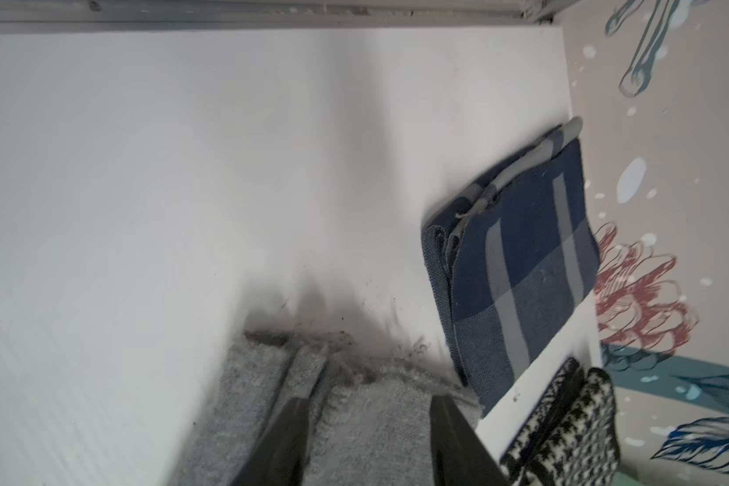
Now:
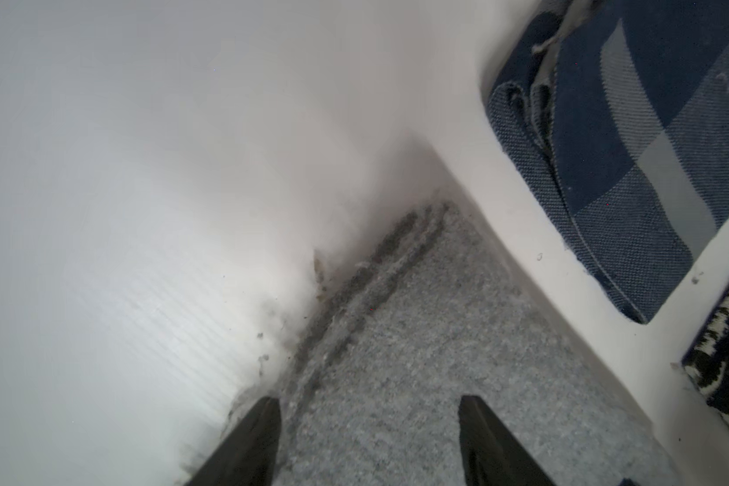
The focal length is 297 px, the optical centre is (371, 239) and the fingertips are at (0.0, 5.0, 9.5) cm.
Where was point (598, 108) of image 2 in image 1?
[480, 261]
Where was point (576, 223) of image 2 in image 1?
[455, 329]
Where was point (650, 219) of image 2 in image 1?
[496, 343]
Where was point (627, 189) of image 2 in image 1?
[487, 317]
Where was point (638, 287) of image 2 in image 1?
[482, 388]
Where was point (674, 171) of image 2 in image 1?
[512, 317]
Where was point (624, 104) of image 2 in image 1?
[494, 265]
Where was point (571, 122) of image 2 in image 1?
[465, 264]
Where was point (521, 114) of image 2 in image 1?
[440, 247]
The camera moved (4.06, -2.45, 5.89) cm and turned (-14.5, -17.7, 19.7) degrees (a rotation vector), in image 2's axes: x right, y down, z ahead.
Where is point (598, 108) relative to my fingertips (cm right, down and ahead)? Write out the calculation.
In image 1: (480, 261)
Lens distortion: small
With the camera's turn undone = (480, 261) rotated by (14.5, 17.7, -19.7) degrees = (593, 117)
Parallax in y = 117 - 108 = 9 px, too small to triangulate
Estimated depth ≈ 18.0 cm
Right of the camera ≈ 13.8 cm
Down from the camera ≈ -7.5 cm
Offset = (right, down, depth) - fingertips = (13.8, -7.5, 18.0) - (0.0, 5.0, 9.5) = (13.8, -12.5, 8.5) cm
Between the fingers? no
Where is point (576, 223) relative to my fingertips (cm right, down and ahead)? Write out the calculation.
In image 1: (455, 329)
Lens distortion: small, but non-square pixels can throw off triangulation
Estimated depth ≈ 20.3 cm
Right of the camera = (x - centre x) * depth / focal length = (576 - 371) * 20.3 / 297 = 14.0 cm
Down from the camera = (y - centre y) * depth / focal length = (223 - 239) * 20.3 / 297 = -1.1 cm
Offset = (right, down, depth) - fingertips = (14.0, -1.1, 20.3) - (0.0, 5.0, 9.5) = (14.0, -6.1, 10.8) cm
Between the fingers? no
